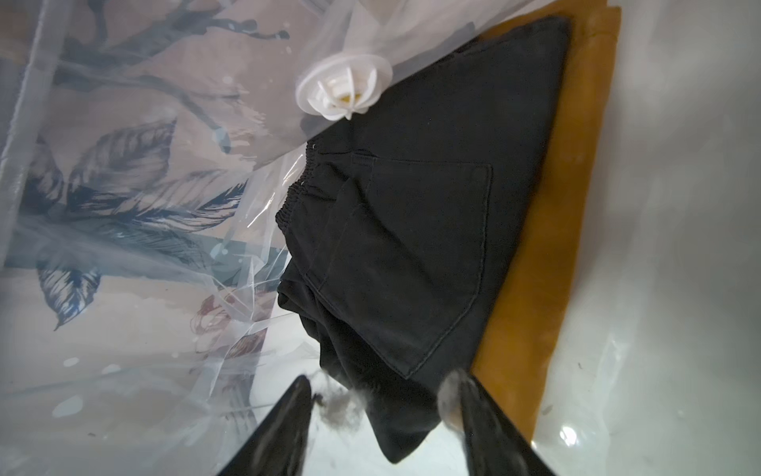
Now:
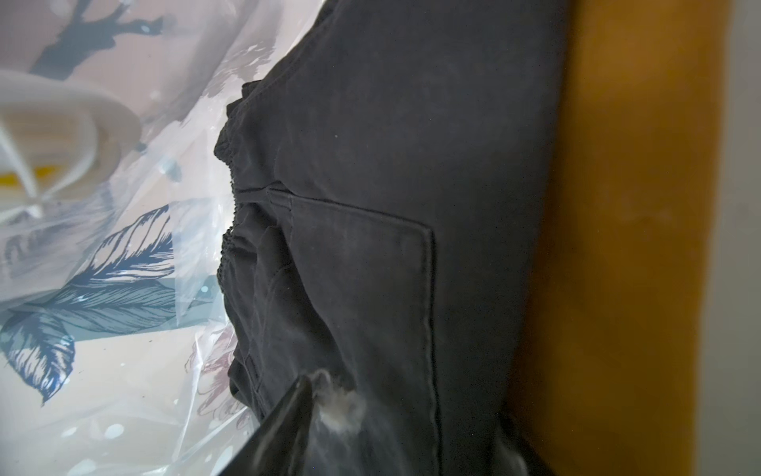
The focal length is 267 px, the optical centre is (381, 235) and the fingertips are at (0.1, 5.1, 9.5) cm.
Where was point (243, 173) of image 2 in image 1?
[329, 141]
